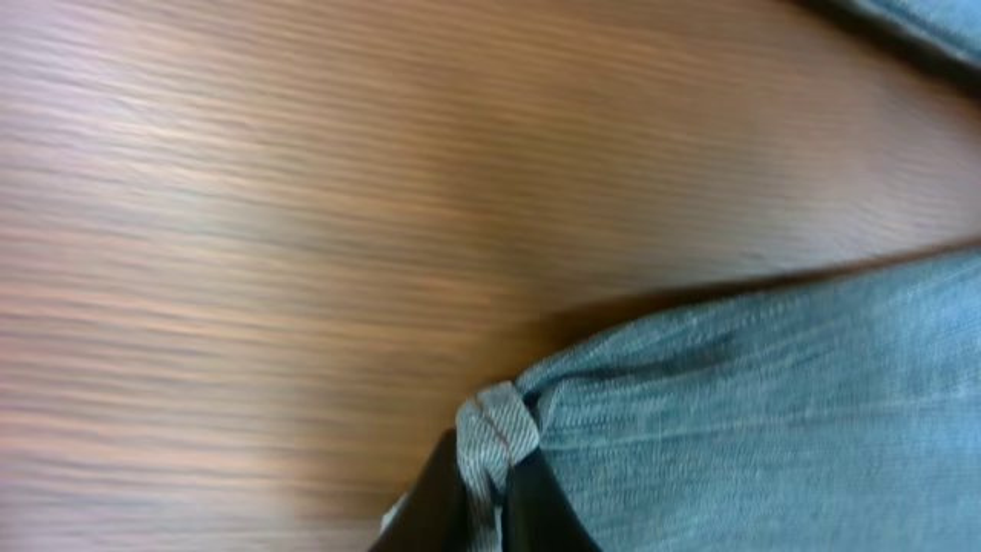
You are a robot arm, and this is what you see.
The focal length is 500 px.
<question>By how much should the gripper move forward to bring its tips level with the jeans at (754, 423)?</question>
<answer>It's 14 mm.</answer>
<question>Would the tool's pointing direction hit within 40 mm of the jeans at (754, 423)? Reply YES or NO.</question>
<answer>NO</answer>
